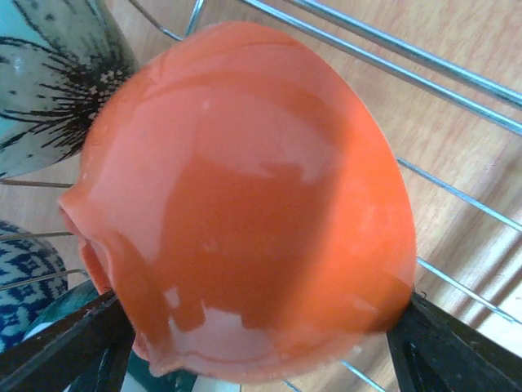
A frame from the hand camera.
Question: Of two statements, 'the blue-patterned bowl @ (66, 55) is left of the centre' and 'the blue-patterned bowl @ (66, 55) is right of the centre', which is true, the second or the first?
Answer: The first

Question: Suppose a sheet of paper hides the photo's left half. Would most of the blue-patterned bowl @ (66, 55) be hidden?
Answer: Yes

